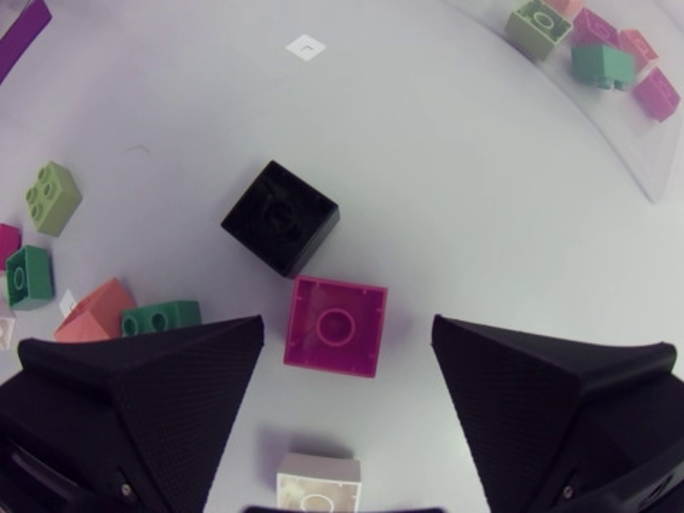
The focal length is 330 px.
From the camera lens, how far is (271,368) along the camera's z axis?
5.05 inches

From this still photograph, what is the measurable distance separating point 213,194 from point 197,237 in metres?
0.021

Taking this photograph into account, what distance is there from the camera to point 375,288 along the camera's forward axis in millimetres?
107

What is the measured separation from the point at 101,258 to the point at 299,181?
0.390 feet

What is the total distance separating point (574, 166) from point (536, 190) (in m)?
0.034

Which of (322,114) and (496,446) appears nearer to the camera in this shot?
(496,446)

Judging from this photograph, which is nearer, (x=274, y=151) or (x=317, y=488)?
(x=317, y=488)

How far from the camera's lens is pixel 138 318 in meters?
0.113

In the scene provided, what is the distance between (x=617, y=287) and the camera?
125 mm

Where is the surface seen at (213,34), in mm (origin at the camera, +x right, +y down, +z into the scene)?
(-82, -136, 155)

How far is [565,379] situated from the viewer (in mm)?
44

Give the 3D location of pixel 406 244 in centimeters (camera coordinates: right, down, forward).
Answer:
(2.7, -0.5, 13.3)

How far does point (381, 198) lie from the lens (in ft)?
0.446

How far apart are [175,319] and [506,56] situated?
21.7 cm

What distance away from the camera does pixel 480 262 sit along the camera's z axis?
13.1 centimetres

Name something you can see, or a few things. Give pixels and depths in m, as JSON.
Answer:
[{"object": "black brick", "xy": [281, 215], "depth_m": 0.116}, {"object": "magenta brick", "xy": [335, 327], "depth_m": 0.111}, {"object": "white brick", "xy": [319, 483], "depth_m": 0.101}]

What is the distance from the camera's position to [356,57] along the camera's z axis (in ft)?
0.482

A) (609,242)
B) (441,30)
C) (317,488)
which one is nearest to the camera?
(317,488)
